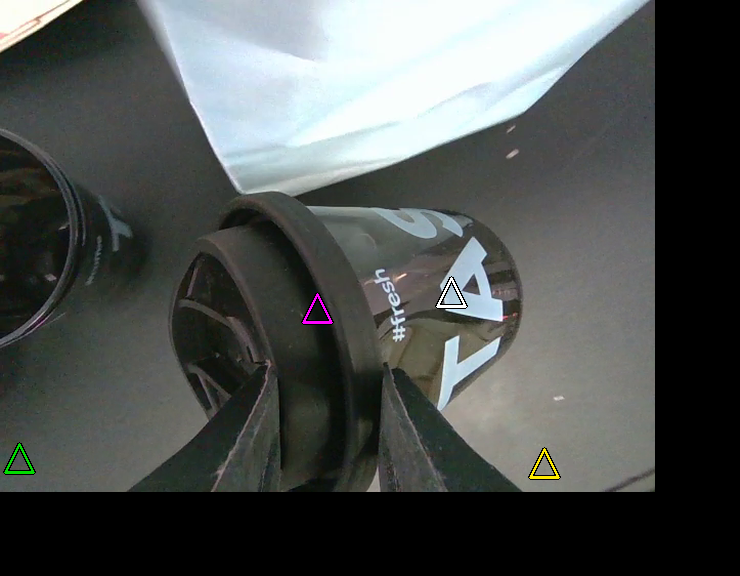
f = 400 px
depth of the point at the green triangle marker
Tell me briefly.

Roughly 23.6 cm.

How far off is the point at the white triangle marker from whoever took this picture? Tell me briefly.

Approximately 11.0 cm.

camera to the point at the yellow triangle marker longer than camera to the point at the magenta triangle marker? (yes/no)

yes

